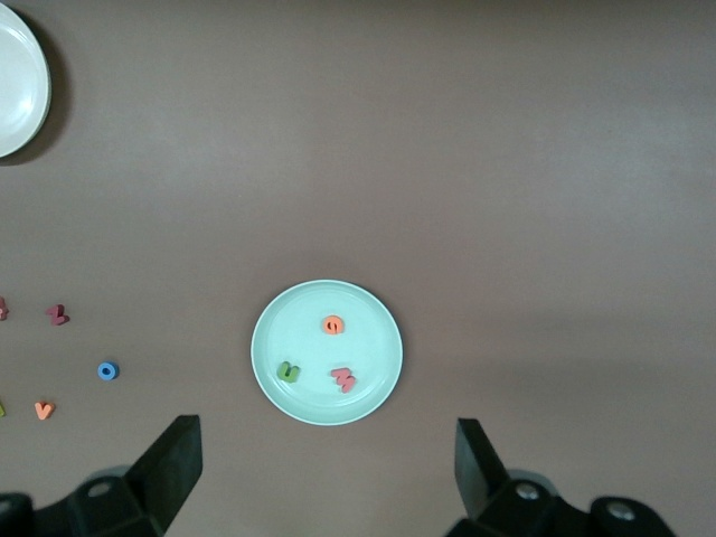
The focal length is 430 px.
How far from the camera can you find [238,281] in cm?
58.3

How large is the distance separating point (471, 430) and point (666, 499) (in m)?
0.663

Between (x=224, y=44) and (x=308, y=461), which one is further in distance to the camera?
(x=308, y=461)

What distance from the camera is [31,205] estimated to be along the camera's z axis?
0.579m

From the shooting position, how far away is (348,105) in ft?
1.789

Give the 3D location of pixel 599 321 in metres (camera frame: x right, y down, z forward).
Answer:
(0.316, 0.068, 0.570)

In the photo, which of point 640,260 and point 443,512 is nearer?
point 640,260

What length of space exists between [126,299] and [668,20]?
0.776 m

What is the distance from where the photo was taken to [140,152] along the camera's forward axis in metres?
0.564

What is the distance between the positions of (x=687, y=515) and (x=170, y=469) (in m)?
0.752

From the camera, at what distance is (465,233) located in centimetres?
56.2

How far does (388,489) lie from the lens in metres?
0.615

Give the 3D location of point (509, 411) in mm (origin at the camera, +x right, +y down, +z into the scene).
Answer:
(204, 193, 591)

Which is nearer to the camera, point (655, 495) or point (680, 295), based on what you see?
point (680, 295)

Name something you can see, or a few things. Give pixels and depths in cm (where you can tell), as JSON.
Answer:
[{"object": "cream-white plate", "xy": [12, 78]}, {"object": "green plate", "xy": [303, 324], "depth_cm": 58.1}]

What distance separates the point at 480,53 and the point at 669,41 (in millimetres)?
228

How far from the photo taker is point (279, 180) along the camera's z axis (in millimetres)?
562

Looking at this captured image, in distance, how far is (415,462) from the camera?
607 mm
